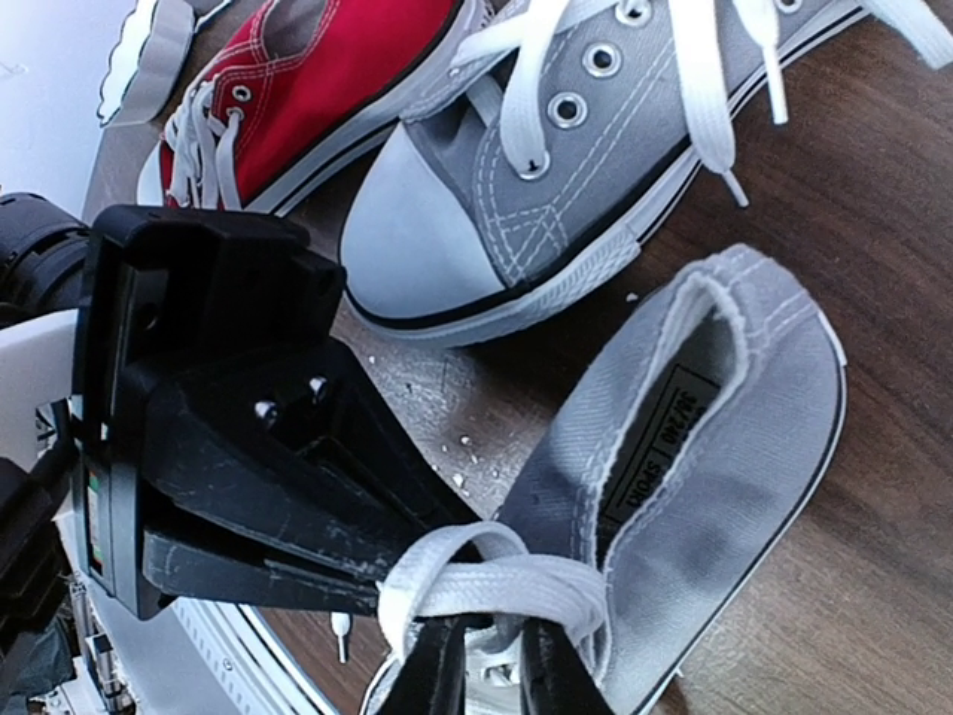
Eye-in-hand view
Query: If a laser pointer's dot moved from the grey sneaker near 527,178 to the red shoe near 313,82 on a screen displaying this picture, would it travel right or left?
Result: left
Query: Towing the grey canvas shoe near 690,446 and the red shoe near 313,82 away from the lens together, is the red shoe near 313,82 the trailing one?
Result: no
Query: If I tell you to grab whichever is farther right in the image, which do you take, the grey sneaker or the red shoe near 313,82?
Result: the grey sneaker
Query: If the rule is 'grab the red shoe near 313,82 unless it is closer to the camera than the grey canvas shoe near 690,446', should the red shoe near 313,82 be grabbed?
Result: yes
